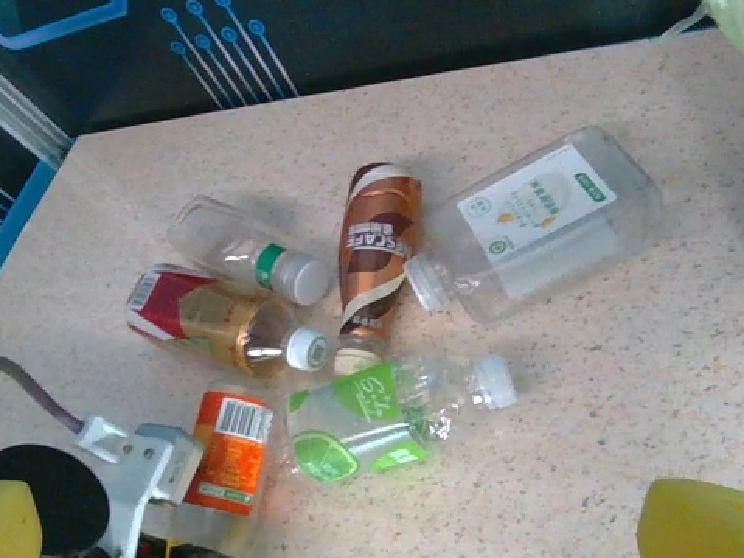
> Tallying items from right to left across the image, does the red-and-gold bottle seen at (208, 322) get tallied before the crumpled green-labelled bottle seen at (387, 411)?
No
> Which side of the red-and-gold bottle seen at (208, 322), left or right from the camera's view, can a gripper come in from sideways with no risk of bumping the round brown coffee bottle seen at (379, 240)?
Left
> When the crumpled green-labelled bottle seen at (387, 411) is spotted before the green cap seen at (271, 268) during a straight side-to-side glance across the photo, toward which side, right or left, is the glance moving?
Left
